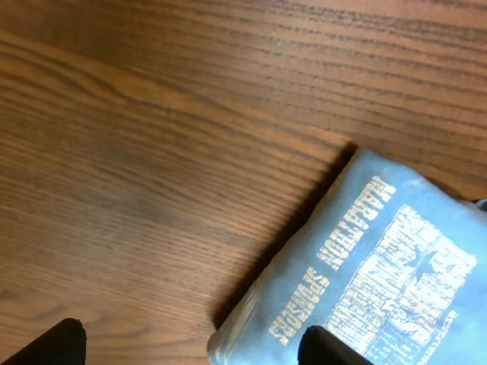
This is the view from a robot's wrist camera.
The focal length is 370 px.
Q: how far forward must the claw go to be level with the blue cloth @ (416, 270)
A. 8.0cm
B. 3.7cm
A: A
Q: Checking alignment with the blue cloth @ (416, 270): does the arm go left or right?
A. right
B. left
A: A
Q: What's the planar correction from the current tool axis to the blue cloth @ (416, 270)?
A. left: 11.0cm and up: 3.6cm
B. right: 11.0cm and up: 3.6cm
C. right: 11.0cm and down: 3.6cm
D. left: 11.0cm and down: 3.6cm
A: C
